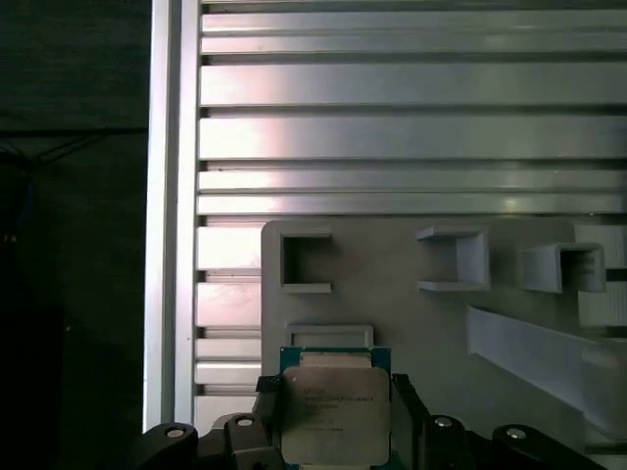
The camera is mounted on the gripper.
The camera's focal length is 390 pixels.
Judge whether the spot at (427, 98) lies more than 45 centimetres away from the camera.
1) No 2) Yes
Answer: 1)
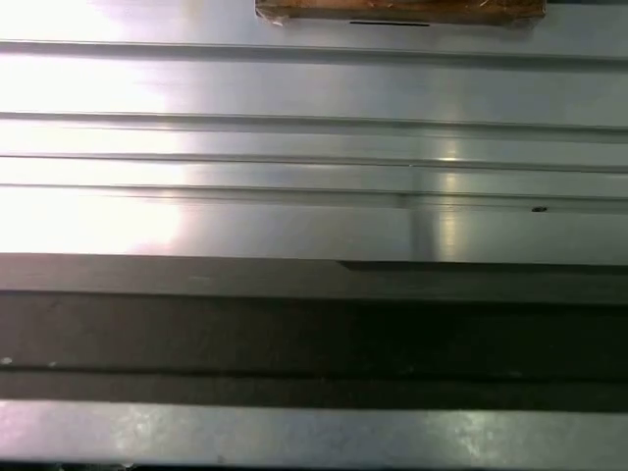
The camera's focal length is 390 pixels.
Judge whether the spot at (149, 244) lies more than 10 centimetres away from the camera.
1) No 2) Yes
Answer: 2)
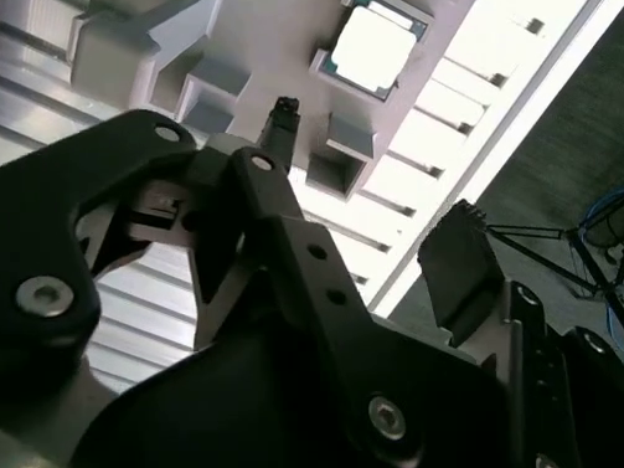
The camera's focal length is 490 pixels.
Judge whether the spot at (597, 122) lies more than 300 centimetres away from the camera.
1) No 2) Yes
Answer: 1)
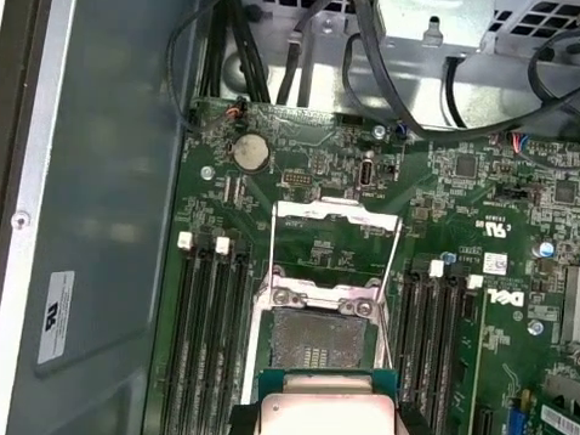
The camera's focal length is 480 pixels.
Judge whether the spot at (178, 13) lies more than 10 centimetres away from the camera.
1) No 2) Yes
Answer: 2)
